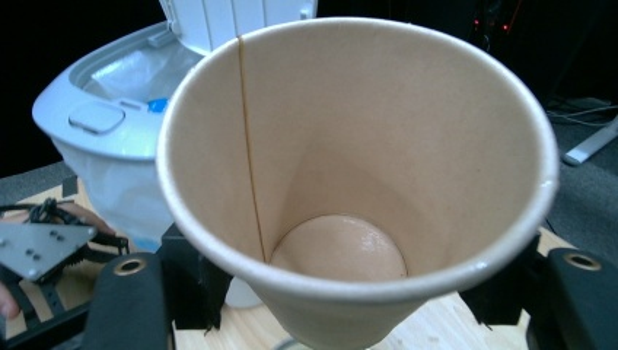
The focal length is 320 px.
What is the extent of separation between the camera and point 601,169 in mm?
1398

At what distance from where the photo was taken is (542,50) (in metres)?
1.429

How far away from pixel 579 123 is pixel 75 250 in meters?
2.107

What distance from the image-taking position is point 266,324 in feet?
1.132

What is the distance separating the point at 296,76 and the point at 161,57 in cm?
27.7

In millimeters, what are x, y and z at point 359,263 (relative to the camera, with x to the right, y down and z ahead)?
(21, 37, 132)

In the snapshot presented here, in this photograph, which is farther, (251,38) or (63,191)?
(63,191)

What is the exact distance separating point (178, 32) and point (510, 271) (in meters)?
0.342

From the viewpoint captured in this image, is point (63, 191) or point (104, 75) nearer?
point (104, 75)

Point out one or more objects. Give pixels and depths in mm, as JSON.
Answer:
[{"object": "cup", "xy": [350, 159], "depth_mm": 124}]

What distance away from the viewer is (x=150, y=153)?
0.176m

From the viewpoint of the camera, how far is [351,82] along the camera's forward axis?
9.6cm

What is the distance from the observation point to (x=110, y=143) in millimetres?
181

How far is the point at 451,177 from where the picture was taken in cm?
8.9

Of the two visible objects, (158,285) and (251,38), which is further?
(251,38)

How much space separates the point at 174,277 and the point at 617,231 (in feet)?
5.371

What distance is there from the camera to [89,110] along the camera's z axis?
20.1cm

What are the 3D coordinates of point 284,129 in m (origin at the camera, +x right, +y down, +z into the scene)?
(-0.008, -0.015, 0.103)
